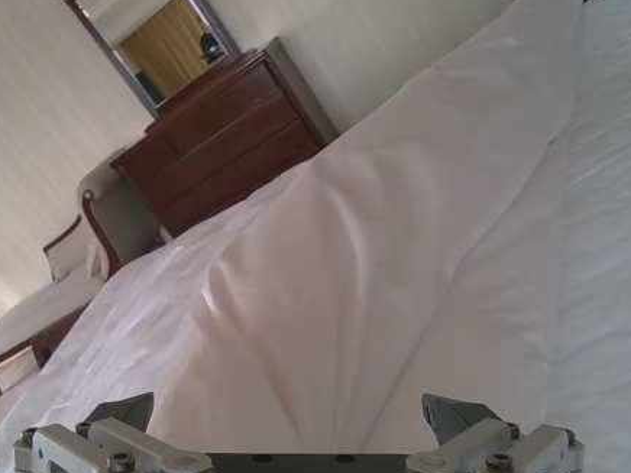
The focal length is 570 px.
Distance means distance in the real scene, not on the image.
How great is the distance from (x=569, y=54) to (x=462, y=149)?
0.485 m

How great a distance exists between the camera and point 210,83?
10.253 feet

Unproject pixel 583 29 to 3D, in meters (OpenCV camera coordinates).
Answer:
(0.578, -0.447, 1.312)

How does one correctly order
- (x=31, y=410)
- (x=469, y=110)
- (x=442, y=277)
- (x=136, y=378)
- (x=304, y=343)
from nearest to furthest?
(x=304, y=343) < (x=442, y=277) < (x=469, y=110) < (x=136, y=378) < (x=31, y=410)

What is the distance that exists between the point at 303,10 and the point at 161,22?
0.830 meters

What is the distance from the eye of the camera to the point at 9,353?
356.0 cm

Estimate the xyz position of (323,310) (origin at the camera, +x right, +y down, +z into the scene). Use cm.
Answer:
(0.6, 6.4, 49.2)

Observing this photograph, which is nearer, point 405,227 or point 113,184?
point 405,227

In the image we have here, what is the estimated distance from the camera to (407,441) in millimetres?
464

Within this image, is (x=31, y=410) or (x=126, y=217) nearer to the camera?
(x=31, y=410)

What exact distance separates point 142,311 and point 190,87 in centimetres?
239.1

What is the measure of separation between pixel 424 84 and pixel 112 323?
1070mm

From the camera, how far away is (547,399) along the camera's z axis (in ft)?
1.483

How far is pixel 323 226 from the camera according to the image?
54.7cm

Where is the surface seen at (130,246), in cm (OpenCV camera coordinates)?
(-113.3, 6.2, 340.4)

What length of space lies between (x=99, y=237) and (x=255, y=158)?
1.016 m

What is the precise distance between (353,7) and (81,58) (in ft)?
5.496

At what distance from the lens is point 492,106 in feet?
2.491

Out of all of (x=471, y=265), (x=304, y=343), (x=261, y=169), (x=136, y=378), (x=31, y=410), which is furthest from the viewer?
(x=261, y=169)

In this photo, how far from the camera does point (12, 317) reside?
3932mm

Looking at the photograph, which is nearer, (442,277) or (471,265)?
(442,277)

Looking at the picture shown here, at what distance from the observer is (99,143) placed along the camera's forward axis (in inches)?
145.89

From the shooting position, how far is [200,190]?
130.32 inches
